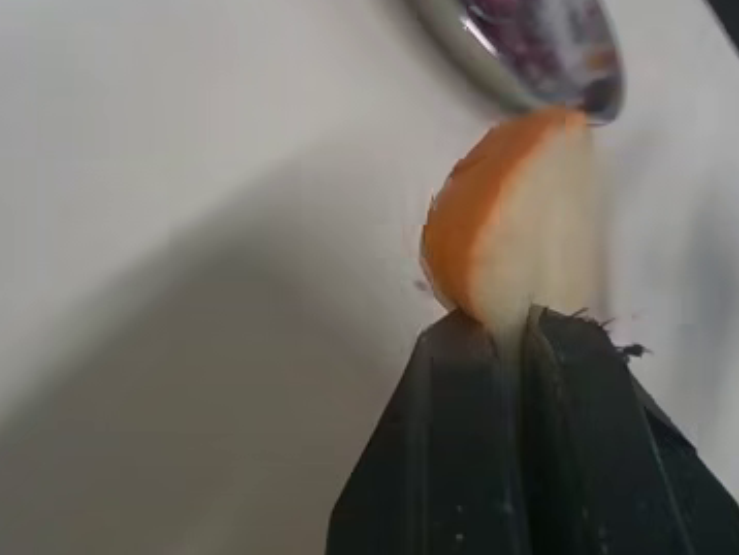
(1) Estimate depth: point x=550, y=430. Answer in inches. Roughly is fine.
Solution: 3 inches or so.
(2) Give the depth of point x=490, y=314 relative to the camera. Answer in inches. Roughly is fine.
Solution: I'd say 3 inches.
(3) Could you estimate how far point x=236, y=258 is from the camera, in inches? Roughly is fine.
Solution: Looks like 7 inches.
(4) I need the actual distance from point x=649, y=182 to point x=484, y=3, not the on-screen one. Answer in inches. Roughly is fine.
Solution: It comes to 5 inches.
